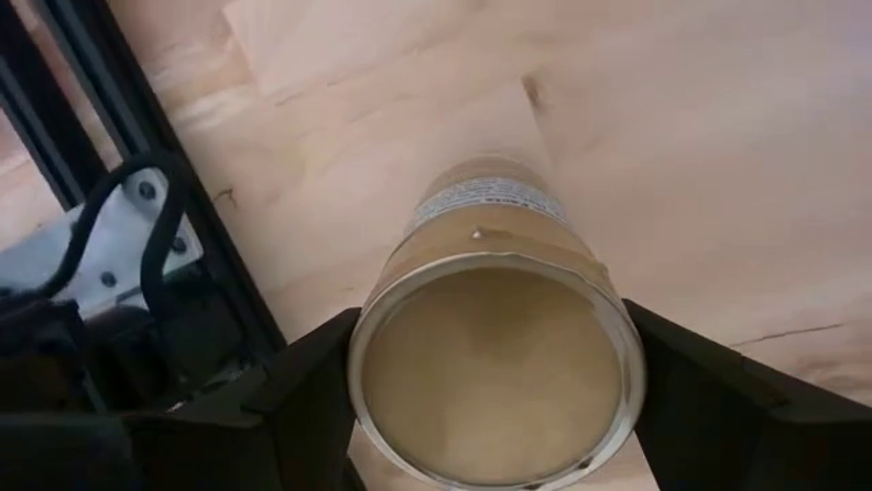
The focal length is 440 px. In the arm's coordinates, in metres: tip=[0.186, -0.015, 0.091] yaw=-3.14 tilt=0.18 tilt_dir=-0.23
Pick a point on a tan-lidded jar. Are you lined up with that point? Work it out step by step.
Tan-lidded jar: at (497, 363)
Where the gripper would land: (480, 326)
Error right in the picture ≈ 0.005 m
Error up in the picture ≈ 0.004 m
Picture right, in the arm's axes = (cos(yaw), sin(yaw)) = (cos(-3.14), sin(-3.14)) = (-1.000, -0.002)
Picture up, in the arm's axes = (-sin(yaw), cos(yaw)) = (0.002, -1.000)
Move = error right × picture right + error up × picture up = 0.005 × (-1.000, -0.002) + 0.004 × (0.002, -1.000) = (-0.005, -0.004) m
Target = tip + move = (0.186, -0.015) + (-0.005, -0.004) = (0.181, -0.019) m
Length of the move = √((-0.005)² + (-0.004)²) = 0.006 m
Lined up (within 0.02 m)? 0.006 < 0.02, so yes
